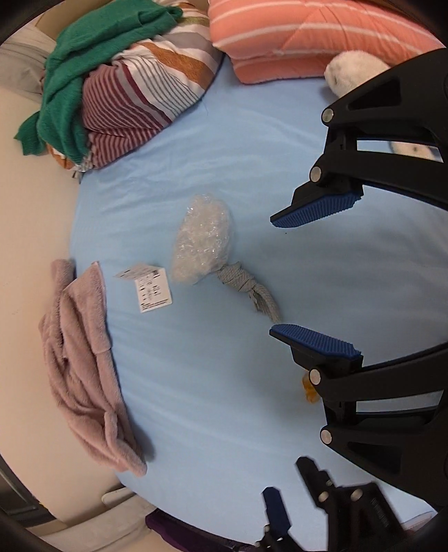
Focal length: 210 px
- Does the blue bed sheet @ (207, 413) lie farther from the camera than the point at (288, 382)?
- Yes
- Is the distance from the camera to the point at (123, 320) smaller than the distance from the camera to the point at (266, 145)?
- No
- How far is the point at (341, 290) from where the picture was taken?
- 9.8 in
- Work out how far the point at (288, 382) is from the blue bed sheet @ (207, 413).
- 6.7 in
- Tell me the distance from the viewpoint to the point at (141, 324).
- 15.9 in
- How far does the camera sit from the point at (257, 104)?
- 11.6 in
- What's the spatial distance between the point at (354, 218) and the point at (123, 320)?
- 18.7 in
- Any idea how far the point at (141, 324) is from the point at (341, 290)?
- 14.4 in
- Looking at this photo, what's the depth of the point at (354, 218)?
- 9.4 in
